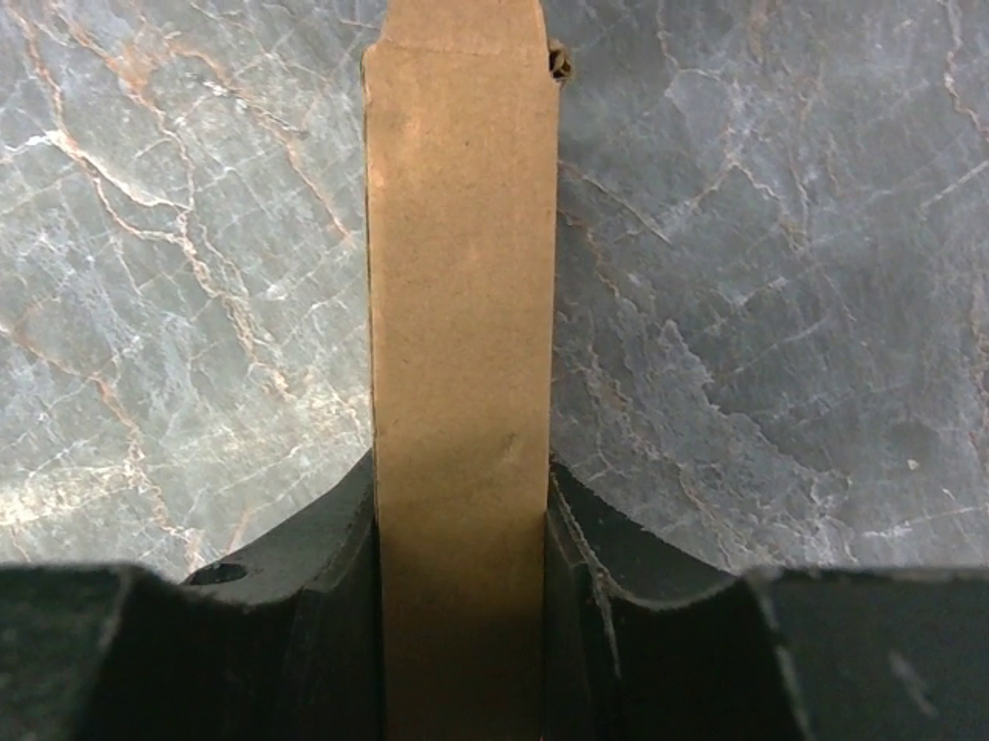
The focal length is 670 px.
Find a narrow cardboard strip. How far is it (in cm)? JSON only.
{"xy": [461, 93], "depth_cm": 8.2}
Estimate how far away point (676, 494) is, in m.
0.184
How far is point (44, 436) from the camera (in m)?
0.194
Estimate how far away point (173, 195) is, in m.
0.174
